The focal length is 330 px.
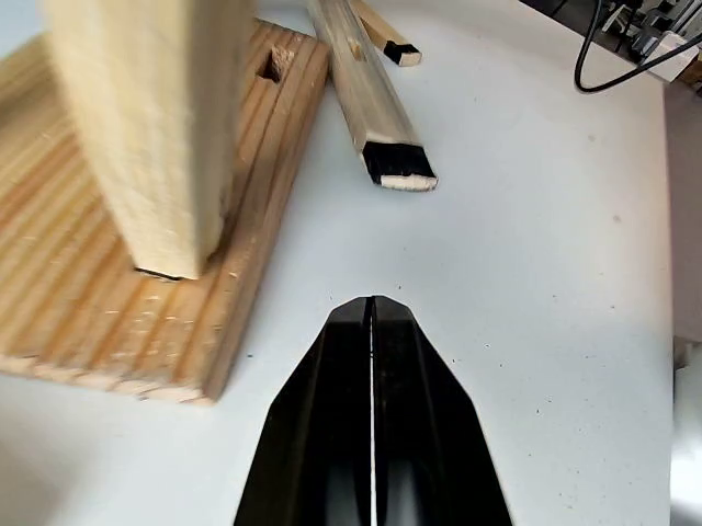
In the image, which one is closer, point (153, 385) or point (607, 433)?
point (153, 385)

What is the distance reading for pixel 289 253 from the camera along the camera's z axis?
151 millimetres

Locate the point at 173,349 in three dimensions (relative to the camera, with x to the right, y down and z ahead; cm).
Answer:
(-6.1, 2.1, 10.8)

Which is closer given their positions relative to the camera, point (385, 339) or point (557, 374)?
point (385, 339)

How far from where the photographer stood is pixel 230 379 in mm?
117

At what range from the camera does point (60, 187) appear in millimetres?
126

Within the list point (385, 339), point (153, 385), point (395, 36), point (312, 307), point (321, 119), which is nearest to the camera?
point (385, 339)

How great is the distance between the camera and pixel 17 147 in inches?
5.13

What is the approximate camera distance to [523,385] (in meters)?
0.146

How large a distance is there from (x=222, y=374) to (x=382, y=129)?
0.516ft

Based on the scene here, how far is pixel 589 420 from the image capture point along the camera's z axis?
145mm

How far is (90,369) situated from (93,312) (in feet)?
0.062

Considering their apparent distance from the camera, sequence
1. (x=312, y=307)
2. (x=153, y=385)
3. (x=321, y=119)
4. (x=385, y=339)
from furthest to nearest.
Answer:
(x=321, y=119) → (x=312, y=307) → (x=153, y=385) → (x=385, y=339)

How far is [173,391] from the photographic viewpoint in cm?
10.6

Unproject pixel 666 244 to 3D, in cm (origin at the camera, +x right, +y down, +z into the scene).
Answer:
(21.1, -2.8, 23.2)

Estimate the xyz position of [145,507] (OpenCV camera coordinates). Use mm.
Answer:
(-62, 64, 95)

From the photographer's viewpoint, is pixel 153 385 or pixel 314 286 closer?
pixel 153 385

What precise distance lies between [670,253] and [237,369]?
0.928 feet

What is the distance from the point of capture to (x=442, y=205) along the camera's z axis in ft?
0.640

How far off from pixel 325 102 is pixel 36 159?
0.512 feet

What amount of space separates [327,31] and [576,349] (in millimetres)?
266

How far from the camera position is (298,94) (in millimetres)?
193

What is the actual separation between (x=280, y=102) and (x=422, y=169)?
87 millimetres
